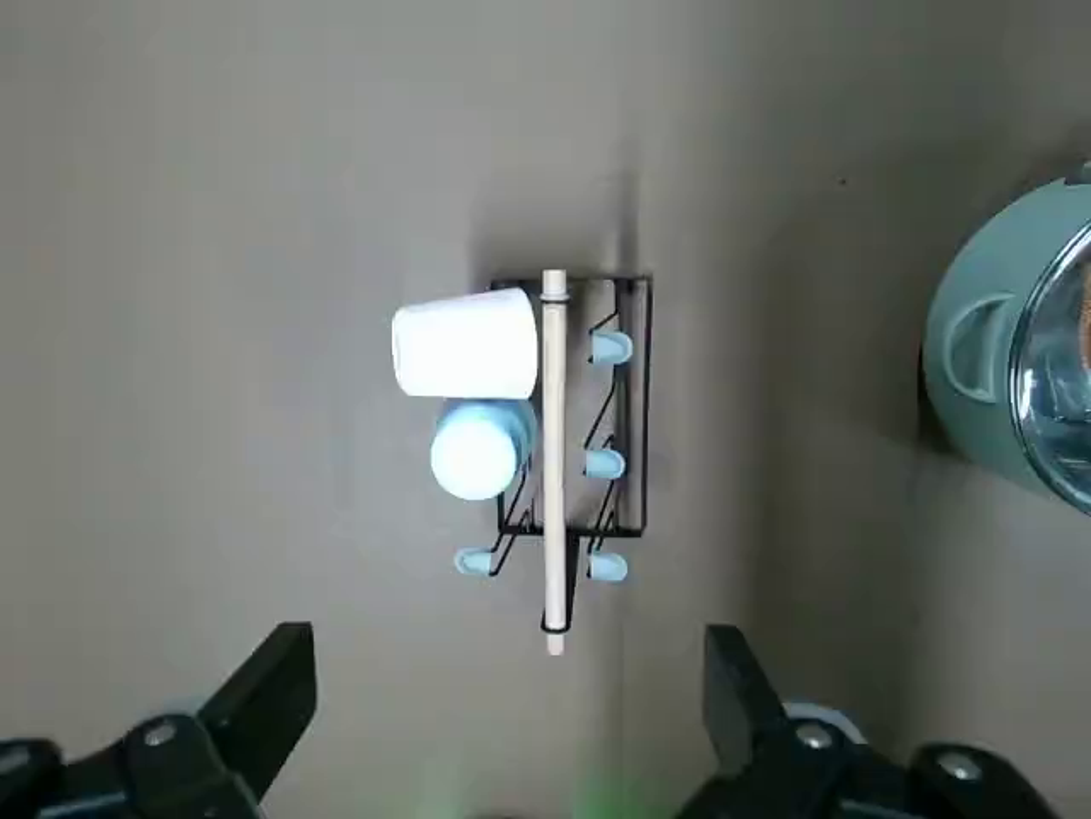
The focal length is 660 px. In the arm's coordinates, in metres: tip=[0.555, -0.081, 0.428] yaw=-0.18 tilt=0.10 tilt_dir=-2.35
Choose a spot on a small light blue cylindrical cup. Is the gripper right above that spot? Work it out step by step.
Small light blue cylindrical cup: pixel (483, 442)
Going straight down, the gripper lands at: (564, 417)
Gap right in the picture: about -0.053 m
Gap up in the picture: about -0.019 m
Picture right, in the arm's axes = (cos(yaw), sin(yaw)) = (cos(-0.18), sin(-0.18)) = (0.984, -0.179)
Picture up, in the arm's axes = (-sin(yaw), cos(yaw)) = (0.179, 0.984)
Move = gap right * picture right + gap up * picture up = -0.053 * (0.984, -0.179) + (-0.019) * (0.179, 0.984) = (-0.056, -0.009) m
Goal = tip + move = (0.555, -0.081) + (-0.056, -0.009) = (0.499, -0.090) m
Length of the move = sqrt((-0.056)^2 + (-0.009)^2) = 0.057 m
Lined up (within 0.02 m)? 0.057 >= 0.02, so no
